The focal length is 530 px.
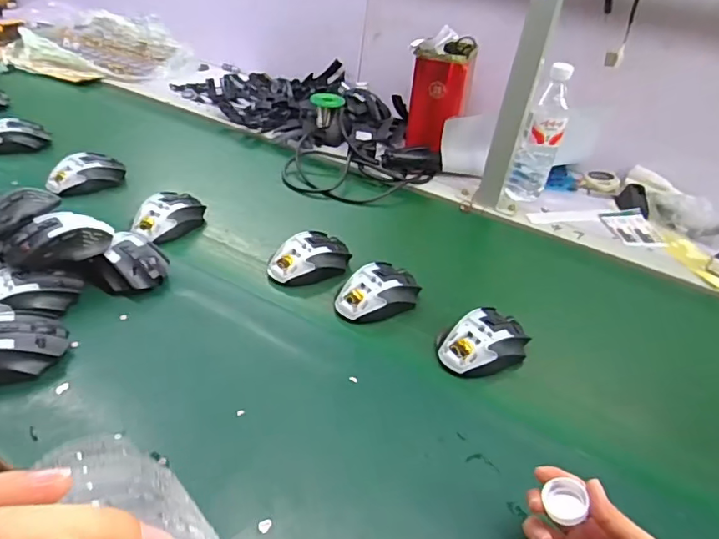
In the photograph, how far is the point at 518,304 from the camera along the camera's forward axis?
89.3 cm

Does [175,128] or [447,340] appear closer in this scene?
[447,340]

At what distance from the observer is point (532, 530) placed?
0.410 meters

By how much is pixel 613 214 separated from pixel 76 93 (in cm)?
109.2

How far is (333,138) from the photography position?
100.7 centimetres

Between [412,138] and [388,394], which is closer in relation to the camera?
[388,394]

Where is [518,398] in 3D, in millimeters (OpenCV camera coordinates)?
(174, 141, 590)

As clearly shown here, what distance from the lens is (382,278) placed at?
0.656m

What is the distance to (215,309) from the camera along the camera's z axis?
61.7 cm

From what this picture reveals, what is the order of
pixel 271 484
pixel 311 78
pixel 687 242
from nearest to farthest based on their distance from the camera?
pixel 271 484, pixel 687 242, pixel 311 78

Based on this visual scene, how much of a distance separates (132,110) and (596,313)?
37.49 inches

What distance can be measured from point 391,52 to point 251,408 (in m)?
0.883

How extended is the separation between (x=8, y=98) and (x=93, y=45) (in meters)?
0.356

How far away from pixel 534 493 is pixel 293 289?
14.36 inches

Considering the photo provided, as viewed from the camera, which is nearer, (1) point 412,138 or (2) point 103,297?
(2) point 103,297

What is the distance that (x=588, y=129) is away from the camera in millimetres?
1040

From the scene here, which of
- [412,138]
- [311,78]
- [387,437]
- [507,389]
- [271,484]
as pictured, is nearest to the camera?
[271,484]

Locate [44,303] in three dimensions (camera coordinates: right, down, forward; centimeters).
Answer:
(-34.7, 3.7, 57.4)

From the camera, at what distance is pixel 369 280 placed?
0.653m

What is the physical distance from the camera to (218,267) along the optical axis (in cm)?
69.0

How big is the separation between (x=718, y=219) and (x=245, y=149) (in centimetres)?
80.3

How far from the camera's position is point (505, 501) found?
469 mm

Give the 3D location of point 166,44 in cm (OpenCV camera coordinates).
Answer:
(-49.6, -57.8, 134.7)
